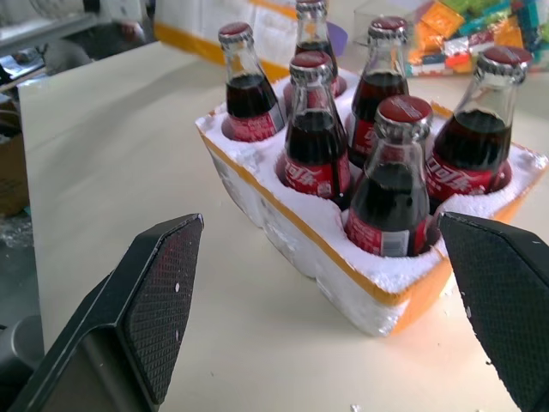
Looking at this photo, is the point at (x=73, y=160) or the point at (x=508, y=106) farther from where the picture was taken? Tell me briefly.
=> I think the point at (x=73, y=160).
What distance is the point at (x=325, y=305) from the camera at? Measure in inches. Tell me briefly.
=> Depth: 11.3 inches.
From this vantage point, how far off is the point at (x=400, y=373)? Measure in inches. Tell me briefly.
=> Close to 9.6 inches.
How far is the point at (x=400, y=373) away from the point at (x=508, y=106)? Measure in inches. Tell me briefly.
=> About 7.6 inches, straight-line.
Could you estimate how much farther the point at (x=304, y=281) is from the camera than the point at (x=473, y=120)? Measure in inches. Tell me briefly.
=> It's 3.7 inches farther away.
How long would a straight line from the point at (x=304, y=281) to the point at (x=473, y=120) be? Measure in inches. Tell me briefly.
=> Straight line: 7.2 inches.
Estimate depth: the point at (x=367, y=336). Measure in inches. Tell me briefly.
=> Close to 10.4 inches.
